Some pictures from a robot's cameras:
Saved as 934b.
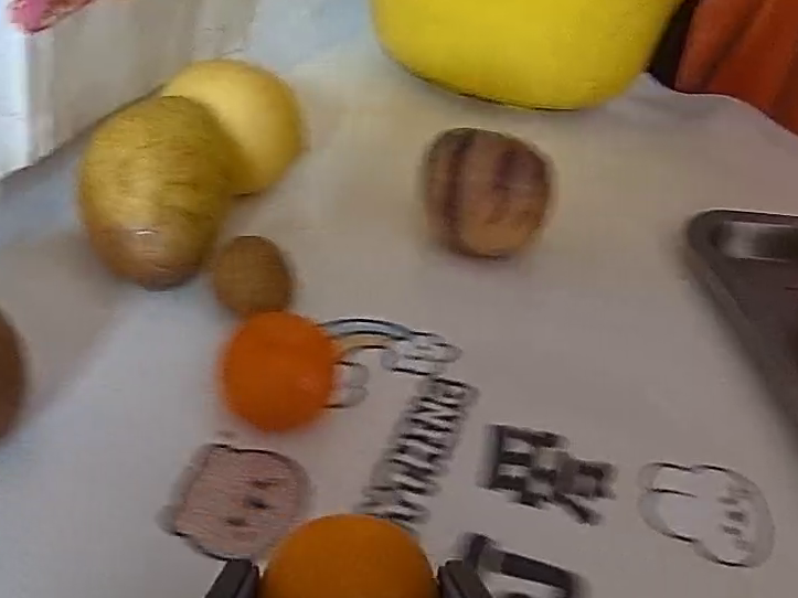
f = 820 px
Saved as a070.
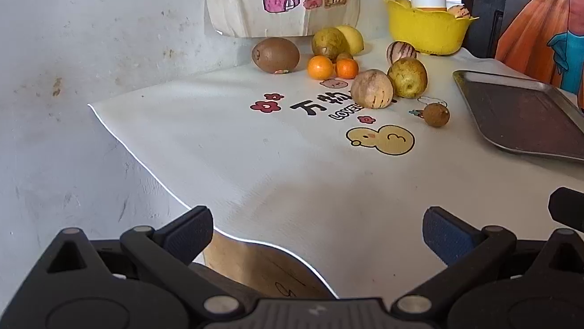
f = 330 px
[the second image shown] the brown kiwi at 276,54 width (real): 6.5 cm
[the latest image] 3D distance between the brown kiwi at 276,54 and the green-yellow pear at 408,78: 17.1 cm
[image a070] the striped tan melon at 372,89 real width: 4.7 cm
